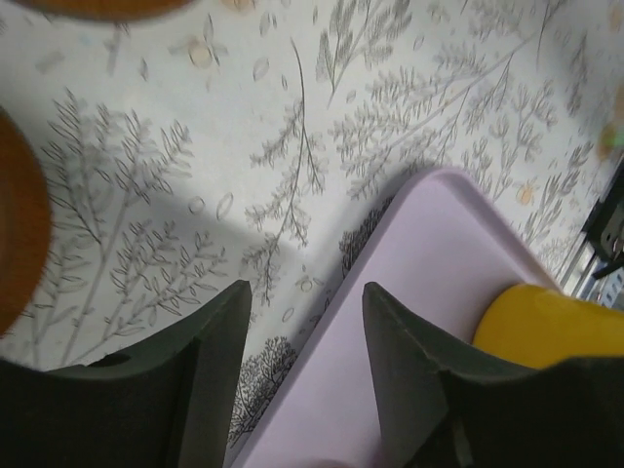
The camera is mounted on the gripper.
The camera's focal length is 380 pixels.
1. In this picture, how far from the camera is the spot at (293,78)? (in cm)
Its depth is about 15.5 centimetres.
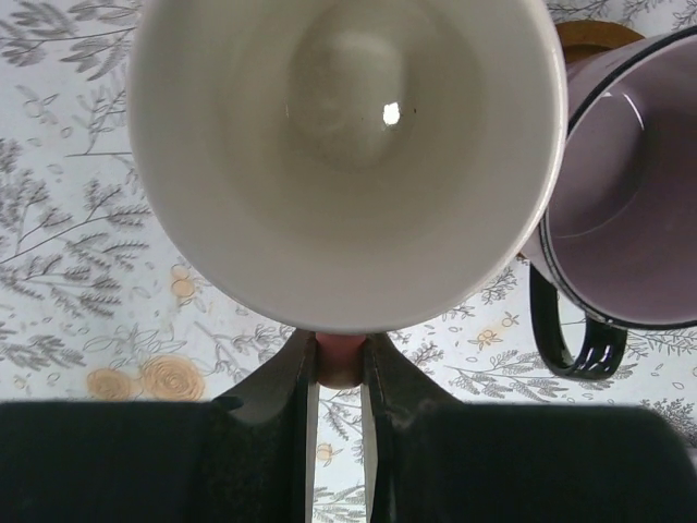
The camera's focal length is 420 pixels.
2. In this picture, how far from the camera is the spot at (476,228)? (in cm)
Its depth is about 9.0 centimetres.
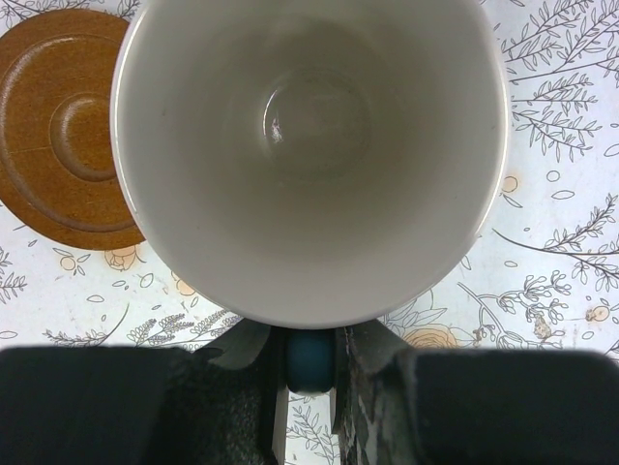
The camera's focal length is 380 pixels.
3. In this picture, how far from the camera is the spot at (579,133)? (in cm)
Its depth is about 18.5 centimetres.
